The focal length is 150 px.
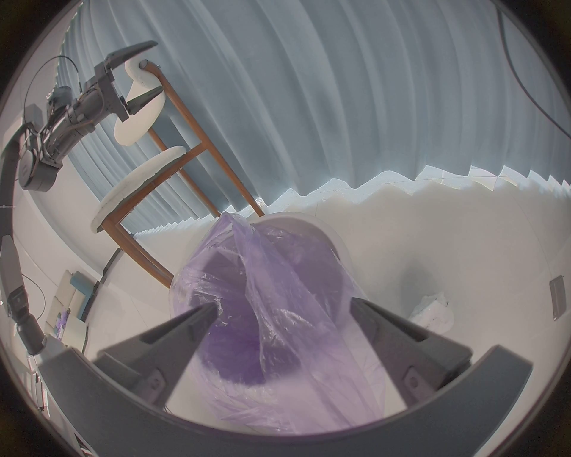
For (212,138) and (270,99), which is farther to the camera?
(212,138)

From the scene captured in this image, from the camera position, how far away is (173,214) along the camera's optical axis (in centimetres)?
105.1

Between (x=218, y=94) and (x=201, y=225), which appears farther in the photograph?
(x=201, y=225)

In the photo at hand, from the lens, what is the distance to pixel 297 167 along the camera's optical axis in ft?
1.743

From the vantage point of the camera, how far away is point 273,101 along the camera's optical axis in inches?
14.97

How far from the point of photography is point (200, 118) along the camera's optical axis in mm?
421

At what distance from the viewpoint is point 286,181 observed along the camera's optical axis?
664mm

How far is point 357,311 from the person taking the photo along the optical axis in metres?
0.085

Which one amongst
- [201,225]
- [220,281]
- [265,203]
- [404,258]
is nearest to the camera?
[220,281]

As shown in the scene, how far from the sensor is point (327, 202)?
1.841 ft

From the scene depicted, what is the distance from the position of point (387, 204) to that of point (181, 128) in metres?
0.812

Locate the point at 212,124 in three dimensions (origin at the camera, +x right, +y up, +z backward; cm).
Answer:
(-25.3, 36.6, -44.6)

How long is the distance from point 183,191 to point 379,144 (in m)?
1.021

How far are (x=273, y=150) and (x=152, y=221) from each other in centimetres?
145.1

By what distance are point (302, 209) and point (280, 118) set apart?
1.095 feet

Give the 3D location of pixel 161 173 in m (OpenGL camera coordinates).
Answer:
(-0.358, 0.162, -0.356)

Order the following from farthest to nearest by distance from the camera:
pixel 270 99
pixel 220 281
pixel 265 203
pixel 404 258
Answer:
pixel 265 203 > pixel 270 99 > pixel 404 258 > pixel 220 281

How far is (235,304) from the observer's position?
0.200 metres

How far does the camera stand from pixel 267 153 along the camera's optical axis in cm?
57.2

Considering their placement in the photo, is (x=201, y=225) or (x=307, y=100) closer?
(x=307, y=100)

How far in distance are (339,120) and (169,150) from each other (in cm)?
48.3

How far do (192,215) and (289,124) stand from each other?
0.894 metres

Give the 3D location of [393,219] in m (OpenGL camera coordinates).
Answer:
(0.312, 0.027, -0.385)
